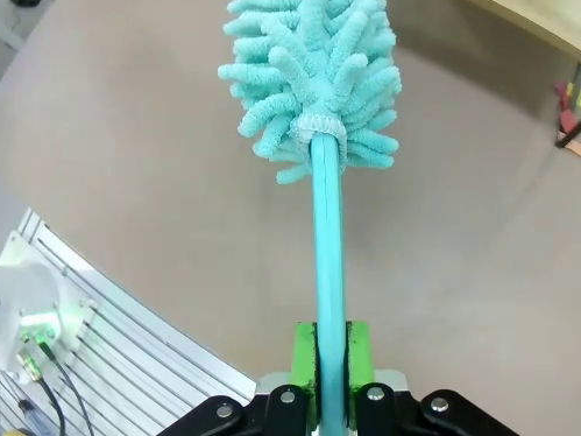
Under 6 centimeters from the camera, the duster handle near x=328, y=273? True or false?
false
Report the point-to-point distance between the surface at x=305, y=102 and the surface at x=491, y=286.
~35.8 centimeters
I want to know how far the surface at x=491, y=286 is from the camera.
~40.6 centimeters
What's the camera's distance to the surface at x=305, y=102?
~13.7 centimeters
